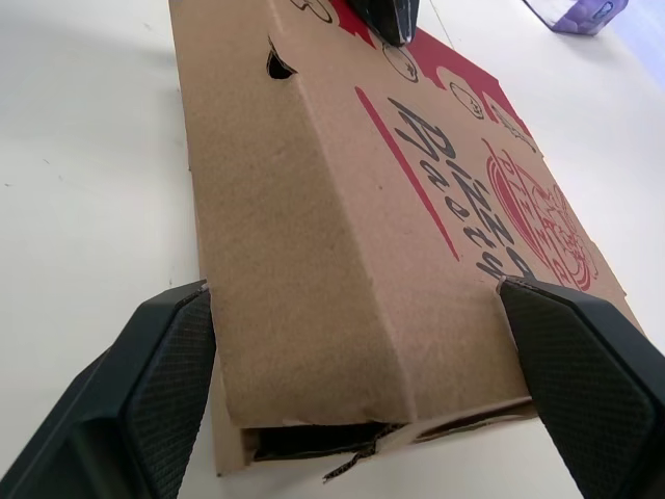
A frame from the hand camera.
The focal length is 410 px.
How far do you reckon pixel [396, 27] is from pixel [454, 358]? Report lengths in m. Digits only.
0.140
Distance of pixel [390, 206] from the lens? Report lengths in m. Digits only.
0.098
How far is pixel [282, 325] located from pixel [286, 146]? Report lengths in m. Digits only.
0.043
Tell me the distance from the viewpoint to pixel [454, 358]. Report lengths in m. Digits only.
0.081
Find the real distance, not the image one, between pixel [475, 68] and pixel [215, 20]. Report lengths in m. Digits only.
0.178
